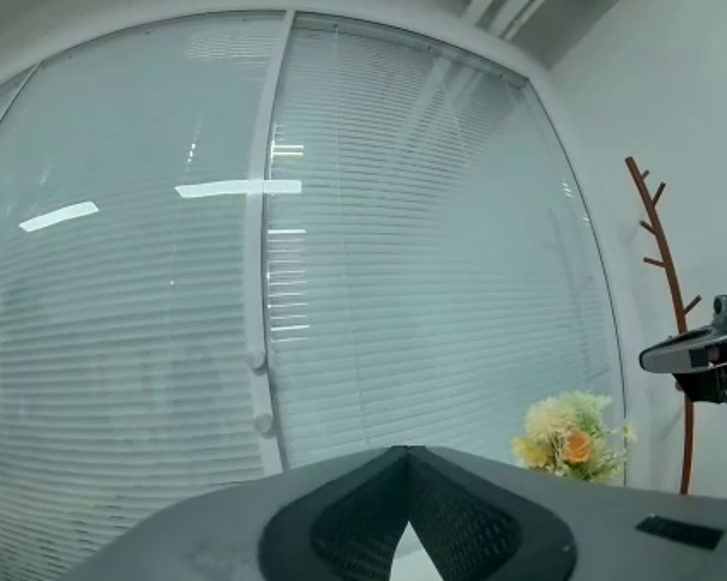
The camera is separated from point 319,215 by 0.482 meters.
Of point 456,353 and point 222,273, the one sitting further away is point 456,353.
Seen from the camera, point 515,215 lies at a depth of 0.617 meters.
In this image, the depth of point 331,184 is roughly 0.505 meters.
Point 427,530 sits 0.072 meters from the camera.
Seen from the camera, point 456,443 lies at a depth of 0.426 meters.
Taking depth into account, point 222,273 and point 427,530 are 0.441 meters apart.
